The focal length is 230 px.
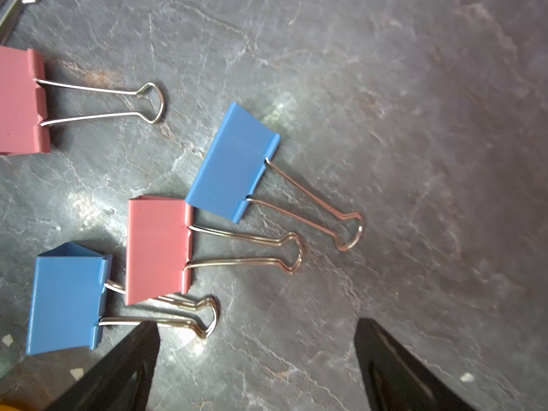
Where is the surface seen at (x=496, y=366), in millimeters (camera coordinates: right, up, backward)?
(132, -90, -152)

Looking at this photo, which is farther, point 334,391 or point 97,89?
point 334,391

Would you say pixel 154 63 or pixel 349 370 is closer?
pixel 154 63

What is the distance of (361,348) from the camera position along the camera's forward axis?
0.322 feet

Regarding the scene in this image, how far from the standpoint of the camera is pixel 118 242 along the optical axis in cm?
13.5

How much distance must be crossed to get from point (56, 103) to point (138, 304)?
0.406ft

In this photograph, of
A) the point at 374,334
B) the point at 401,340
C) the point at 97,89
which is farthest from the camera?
the point at 401,340

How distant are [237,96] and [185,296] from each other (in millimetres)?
116

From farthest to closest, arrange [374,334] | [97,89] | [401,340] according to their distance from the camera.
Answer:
1. [401,340]
2. [97,89]
3. [374,334]

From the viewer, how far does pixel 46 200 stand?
0.13m

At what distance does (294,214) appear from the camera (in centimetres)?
13.4

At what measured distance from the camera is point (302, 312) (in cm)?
14.4

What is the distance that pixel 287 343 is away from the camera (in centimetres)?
14.5

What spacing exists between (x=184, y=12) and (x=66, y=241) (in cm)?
14.6

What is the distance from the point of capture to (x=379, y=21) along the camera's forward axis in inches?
5.20

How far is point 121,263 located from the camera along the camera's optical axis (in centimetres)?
13.7

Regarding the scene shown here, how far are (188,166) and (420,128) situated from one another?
0.439 feet

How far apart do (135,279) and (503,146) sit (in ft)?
0.70

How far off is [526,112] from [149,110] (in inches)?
8.29

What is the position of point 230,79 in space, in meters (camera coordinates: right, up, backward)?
(-0.026, 0.067, -0.131)

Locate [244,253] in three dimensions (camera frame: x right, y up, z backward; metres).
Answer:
(-0.019, -0.027, -0.139)

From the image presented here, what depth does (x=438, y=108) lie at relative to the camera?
0.14 meters
